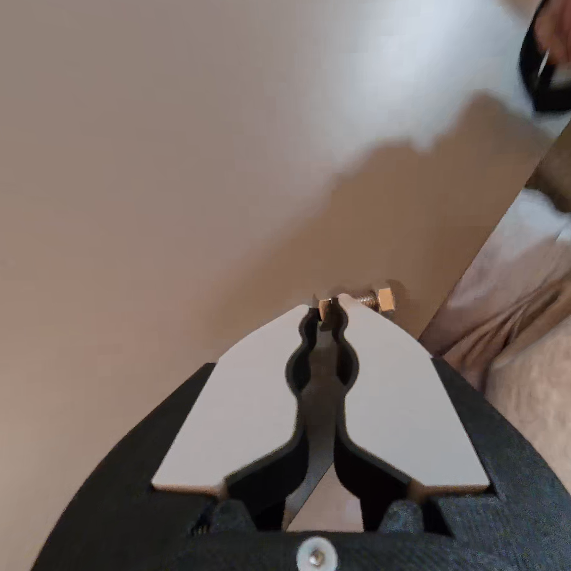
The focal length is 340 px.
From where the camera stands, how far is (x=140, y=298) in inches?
6.06

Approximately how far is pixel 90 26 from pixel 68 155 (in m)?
0.06

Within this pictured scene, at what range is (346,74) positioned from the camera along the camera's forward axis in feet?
0.66

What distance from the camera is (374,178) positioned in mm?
190

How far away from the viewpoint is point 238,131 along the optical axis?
180mm

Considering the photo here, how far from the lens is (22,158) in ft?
0.52

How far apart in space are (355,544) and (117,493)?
45 millimetres

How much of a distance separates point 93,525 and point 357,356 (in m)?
0.07

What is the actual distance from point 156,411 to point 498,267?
32.7 cm

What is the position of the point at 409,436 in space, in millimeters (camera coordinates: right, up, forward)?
(27, -33, 67)

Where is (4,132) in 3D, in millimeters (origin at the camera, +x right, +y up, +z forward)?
(-110, 59, 160)

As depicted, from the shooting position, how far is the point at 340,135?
7.53 inches

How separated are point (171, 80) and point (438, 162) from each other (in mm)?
146

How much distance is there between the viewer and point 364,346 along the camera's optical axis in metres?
0.10

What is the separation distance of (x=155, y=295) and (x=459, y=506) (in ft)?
0.45

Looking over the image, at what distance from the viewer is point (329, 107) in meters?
0.19

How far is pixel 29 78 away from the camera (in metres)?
0.17

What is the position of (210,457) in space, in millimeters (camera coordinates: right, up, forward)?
(-15, -36, 67)
